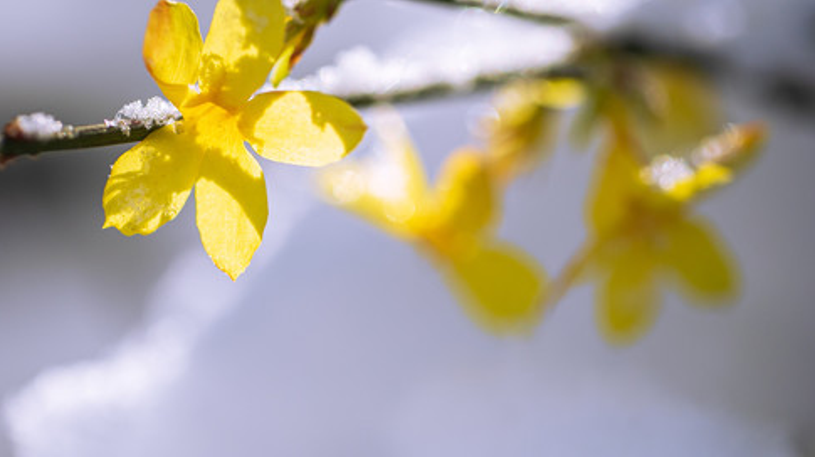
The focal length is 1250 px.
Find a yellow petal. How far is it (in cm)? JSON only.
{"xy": [231, 207], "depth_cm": 11.6}
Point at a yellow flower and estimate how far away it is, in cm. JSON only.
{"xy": [224, 126], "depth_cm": 11.9}
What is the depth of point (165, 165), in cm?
11.4
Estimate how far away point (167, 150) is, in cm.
11.5
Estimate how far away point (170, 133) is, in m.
0.115
